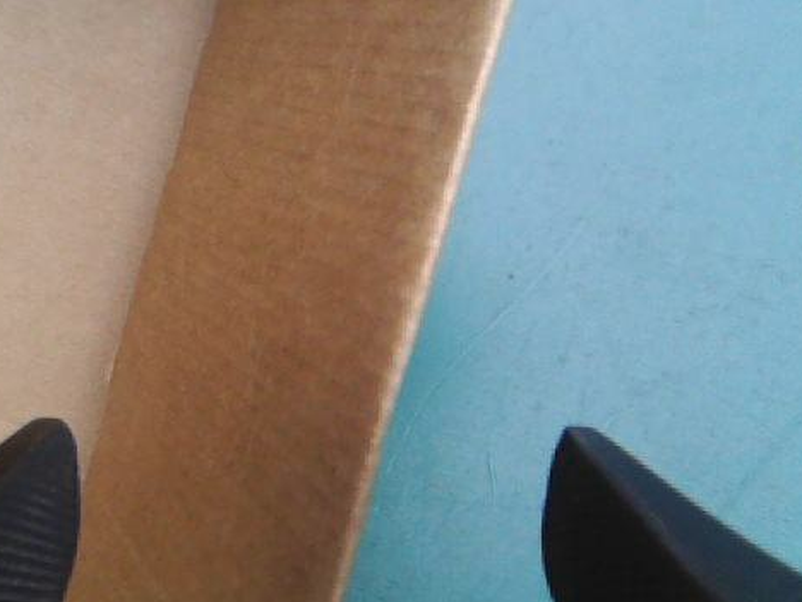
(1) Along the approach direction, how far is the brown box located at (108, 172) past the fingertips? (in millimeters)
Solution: 133
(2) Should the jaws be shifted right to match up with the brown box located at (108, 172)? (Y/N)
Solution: N
